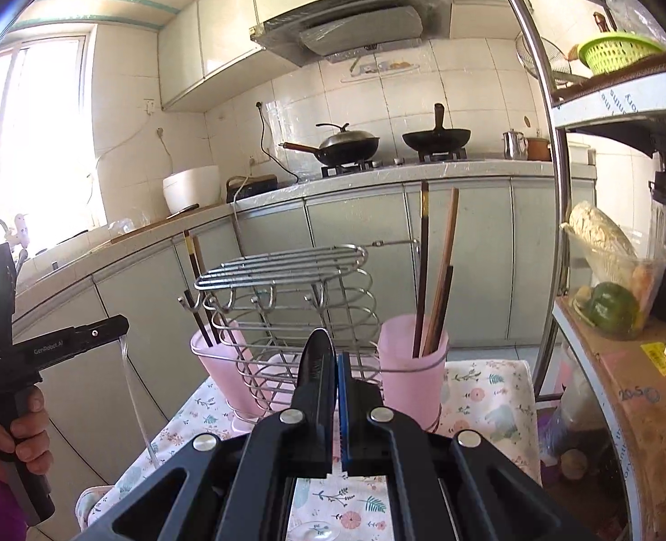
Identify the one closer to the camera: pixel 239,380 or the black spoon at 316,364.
The black spoon at 316,364
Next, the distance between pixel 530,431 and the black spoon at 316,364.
Approx. 12.1 inches
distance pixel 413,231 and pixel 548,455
Approx. 34.0 inches
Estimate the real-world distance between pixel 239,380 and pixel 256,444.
Approx. 10.2 inches
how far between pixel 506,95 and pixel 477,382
Approx. 59.7 inches
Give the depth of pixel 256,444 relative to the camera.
Approx. 2.5 inches
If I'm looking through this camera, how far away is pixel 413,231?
Approx. 39.1 inches
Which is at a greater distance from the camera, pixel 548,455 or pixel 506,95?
Pixel 506,95
